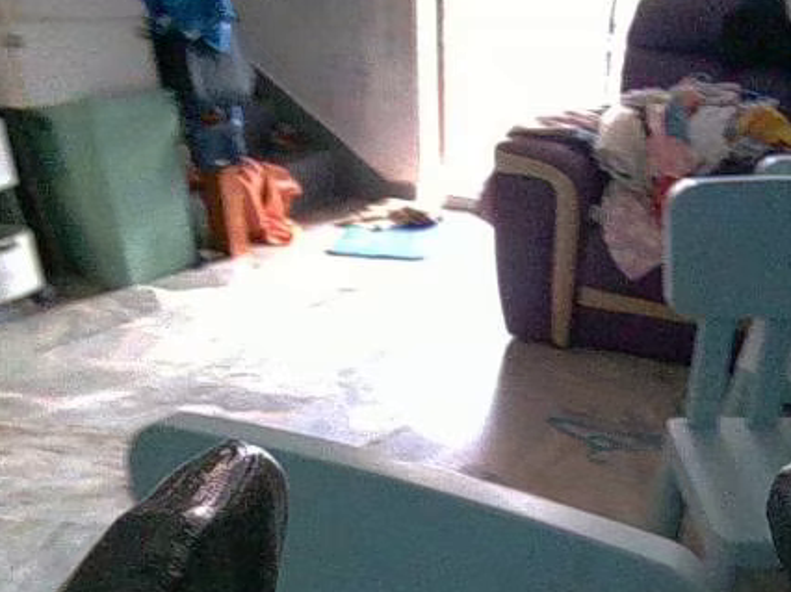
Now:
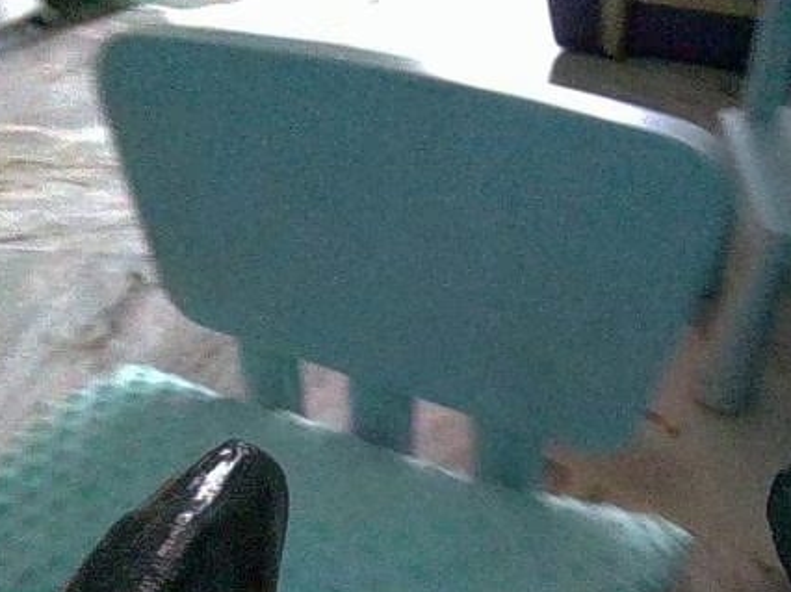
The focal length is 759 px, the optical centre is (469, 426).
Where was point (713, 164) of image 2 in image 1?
[699, 587]
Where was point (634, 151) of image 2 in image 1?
[628, 569]
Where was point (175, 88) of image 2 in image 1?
hidden
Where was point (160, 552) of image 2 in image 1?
on the gripper
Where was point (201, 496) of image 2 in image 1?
on the gripper
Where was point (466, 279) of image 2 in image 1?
out of view
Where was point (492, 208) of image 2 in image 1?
out of view
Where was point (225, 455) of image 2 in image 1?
on the gripper
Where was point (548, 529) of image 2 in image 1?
out of view
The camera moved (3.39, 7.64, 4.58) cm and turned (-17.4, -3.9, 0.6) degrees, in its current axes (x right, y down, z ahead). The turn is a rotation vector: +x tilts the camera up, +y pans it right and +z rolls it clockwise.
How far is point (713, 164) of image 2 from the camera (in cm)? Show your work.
Match in image 1: (699, 587)
Lens distortion: small
Without the rotation = (699, 587) rotated by (17.4, 3.9, -0.6) degrees = (753, 352)
Disparity in y = 352 − 164 = 188 px
Pixels from centre = 352 − 426 = -74 px
Depth = (focal length × move down − pixels from centre × move ahead) ÷ disparity = (759 × 7.64 − (-74) × 4.58) ÷ 188 = (5798.76 − (-338.92)) ÷ 188 = 6137.68 ÷ 188 = 32.6 cm
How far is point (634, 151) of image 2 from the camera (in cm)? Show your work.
Match in image 1: (628, 569)
Lens distortion: small
Without the rotation = (628, 569) rotated by (17.4, 3.9, -0.6) degrees = (682, 335)
Disparity in y = 335 − 151 = 184 px
Pixels from centre = 335 − 426 = -91 px
Depth = (focal length × move down − pixels from centre × move ahead) ÷ disparity = (759 × 7.64 − (-91) × 4.58) ÷ 184 = (5798.76 − (-416.78)) ÷ 184 = 6215.54 ÷ 184 = 33.8 cm
